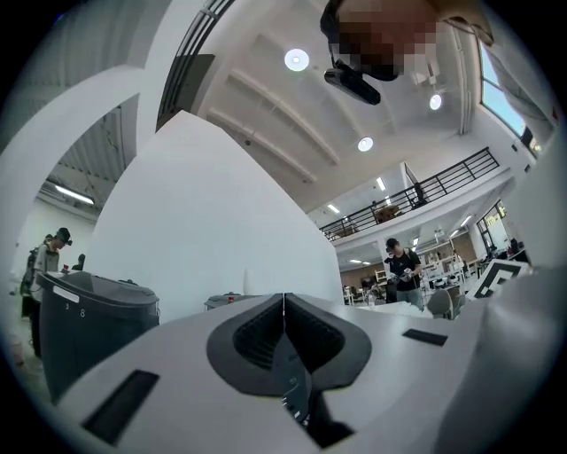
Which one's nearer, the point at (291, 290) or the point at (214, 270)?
The point at (214, 270).
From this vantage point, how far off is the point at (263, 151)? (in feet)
Around 15 ft.
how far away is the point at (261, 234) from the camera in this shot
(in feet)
Around 6 ft.
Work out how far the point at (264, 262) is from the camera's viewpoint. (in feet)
Around 5 ft.
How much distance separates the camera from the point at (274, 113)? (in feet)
Around 11 ft.
